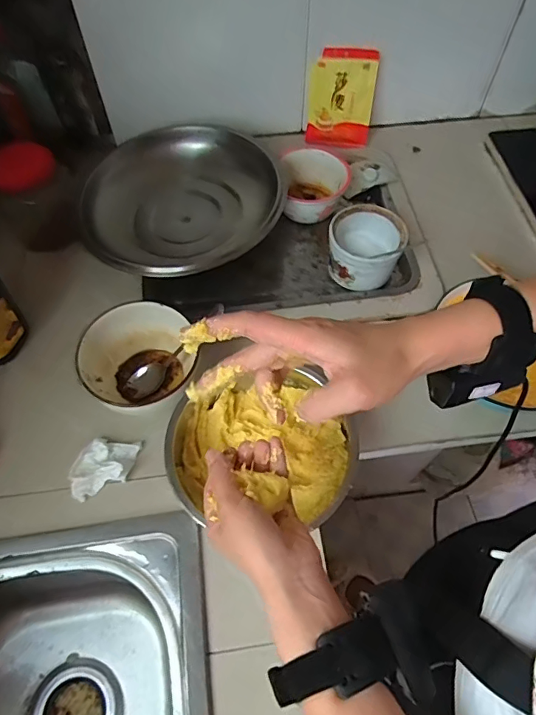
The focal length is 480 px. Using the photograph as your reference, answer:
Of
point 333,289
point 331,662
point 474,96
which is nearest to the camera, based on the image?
point 331,662

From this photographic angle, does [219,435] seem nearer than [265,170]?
Yes

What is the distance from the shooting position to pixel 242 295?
0.705 m

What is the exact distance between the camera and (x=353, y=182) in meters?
0.793

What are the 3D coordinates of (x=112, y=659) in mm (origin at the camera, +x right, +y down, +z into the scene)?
(-195, 378, 603)

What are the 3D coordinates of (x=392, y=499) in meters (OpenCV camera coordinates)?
(0.327, 0.373, 1.265)

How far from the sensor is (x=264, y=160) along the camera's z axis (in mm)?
727

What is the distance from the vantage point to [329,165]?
2.494 ft

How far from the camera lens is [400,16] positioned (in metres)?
0.786

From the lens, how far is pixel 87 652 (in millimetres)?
606

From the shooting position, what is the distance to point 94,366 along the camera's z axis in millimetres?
597

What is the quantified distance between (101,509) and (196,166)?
1.732 ft

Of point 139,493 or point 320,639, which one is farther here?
point 139,493

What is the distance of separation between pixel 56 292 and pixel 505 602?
64.5cm

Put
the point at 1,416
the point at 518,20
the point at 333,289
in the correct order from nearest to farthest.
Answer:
the point at 1,416 → the point at 333,289 → the point at 518,20

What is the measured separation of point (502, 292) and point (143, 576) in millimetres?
443

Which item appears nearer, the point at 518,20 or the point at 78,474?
the point at 78,474

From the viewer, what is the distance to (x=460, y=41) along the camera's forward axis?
813 mm

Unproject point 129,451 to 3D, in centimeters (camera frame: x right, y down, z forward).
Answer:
(-16.2, 11.0, 56.3)

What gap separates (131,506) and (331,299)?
37.4 cm

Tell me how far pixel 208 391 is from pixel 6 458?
36.9 centimetres

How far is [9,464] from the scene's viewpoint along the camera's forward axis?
564 millimetres

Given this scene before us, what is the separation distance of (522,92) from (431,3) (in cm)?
26.6
